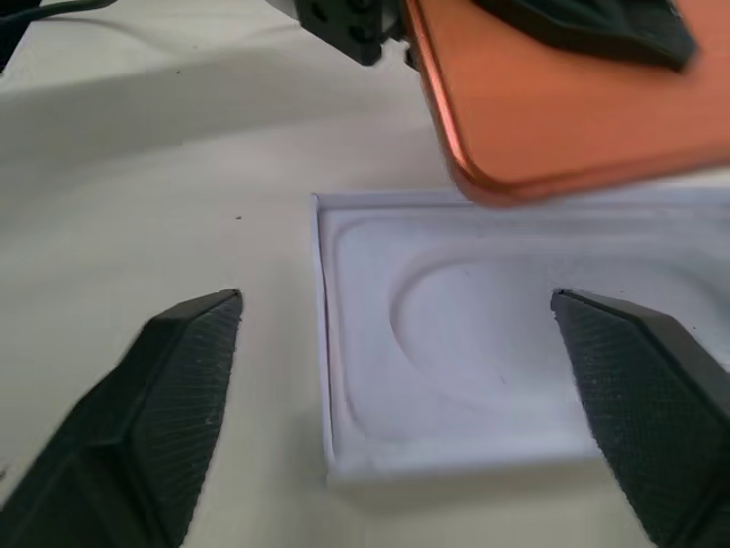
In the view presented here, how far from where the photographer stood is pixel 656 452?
67 mm

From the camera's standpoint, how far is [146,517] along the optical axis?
0.197 ft

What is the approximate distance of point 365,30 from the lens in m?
0.128

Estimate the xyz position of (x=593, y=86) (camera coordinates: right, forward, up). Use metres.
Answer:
(0.053, 0.101, 0.043)

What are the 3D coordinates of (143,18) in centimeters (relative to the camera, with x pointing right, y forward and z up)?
(-13.1, 26.9, 15.5)

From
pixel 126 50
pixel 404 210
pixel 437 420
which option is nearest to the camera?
pixel 437 420

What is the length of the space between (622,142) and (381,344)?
8.0 centimetres

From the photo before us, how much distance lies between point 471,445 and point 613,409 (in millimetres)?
49

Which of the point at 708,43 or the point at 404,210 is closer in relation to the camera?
the point at 708,43

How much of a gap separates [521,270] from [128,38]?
0.252 m

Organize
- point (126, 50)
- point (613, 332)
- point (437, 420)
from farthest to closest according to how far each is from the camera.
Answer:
point (126, 50) > point (437, 420) > point (613, 332)

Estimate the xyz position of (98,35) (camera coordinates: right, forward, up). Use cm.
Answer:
(-15.0, 25.7, 13.8)

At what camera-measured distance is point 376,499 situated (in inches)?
4.37

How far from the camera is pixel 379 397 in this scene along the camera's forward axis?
12.4 centimetres

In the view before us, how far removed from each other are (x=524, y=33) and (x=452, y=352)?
0.287ft

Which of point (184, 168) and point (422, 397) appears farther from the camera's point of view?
point (184, 168)

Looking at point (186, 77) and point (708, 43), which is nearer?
point (708, 43)

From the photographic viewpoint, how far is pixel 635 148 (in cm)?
9.2

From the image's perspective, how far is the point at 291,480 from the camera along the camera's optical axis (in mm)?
110

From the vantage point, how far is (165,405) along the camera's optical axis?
64 millimetres

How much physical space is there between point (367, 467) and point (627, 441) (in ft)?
0.205

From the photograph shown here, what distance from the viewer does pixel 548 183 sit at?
9.1 centimetres

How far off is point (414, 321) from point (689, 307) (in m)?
0.099
